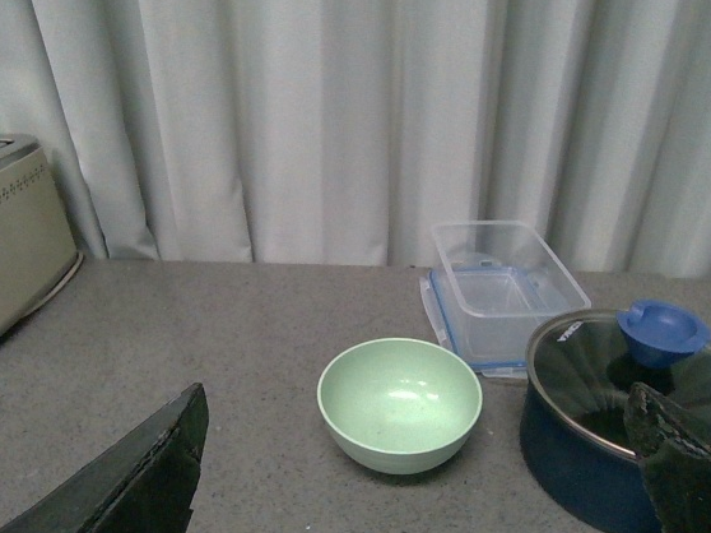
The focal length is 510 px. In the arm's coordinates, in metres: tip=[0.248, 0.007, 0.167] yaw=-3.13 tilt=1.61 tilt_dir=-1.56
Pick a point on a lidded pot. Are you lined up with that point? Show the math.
Lidded pot: at (588, 472)
Spot straight below the gripper: below the image
Error right in the image ≈ 0.138 m
Error up in the image ≈ 0.167 m
Image right, in the arm's axes = (cos(yaw), sin(yaw)) = (cos(-3.13), sin(-3.13)) = (-1.000, -0.012)
Image up, in the arm's axes = (-sin(yaw), cos(yaw)) = (0.012, -1.000)
Move = error right × image right + error up × image up = 0.138 × (-1.000, -0.012) + 0.167 × (0.012, -1.000) = (-0.136, -0.169) m
New position = tip + move = (0.248, 0.007) + (-0.136, -0.169) = (0.112, -0.162) m
Length of the move = √((-0.136)² + (-0.169)²) = 0.217 m
Lined up (within 0.02 m)? 0.217 ≥ 0.02, so no
